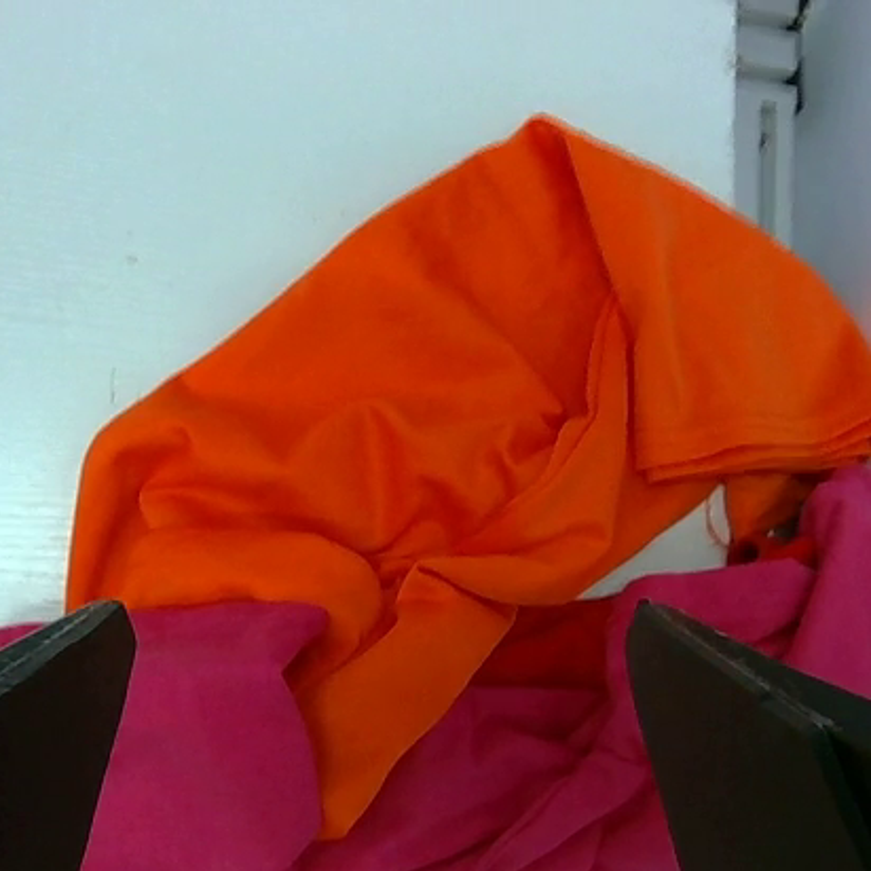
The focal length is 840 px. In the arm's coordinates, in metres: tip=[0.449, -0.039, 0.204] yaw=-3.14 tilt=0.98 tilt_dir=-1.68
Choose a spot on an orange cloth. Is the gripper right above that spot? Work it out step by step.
Orange cloth: at (552, 347)
Where the gripper would land: (312, 612)
Error right in the image: about 0.107 m
Error up in the image: about 0.112 m
Image right, in the arm's axes = (cos(yaw), sin(yaw)) = (cos(-3.14), sin(-3.14)) = (-1.000, -0.002)
Image up, in the arm's axes = (-sin(yaw), cos(yaw)) = (0.002, -1.000)
Move = error right * image right + error up * image up = 0.107 * (-1.000, -0.002) + 0.112 * (0.002, -1.000) = (-0.107, -0.112) m
New position = tip + move = (0.449, -0.039) + (-0.107, -0.112) = (0.342, -0.151) m
Length of the move = sqrt((-0.107)^2 + (-0.112)^2) = 0.155 m
Lined up (within 0.02 m)? 0.155 >= 0.02, so no
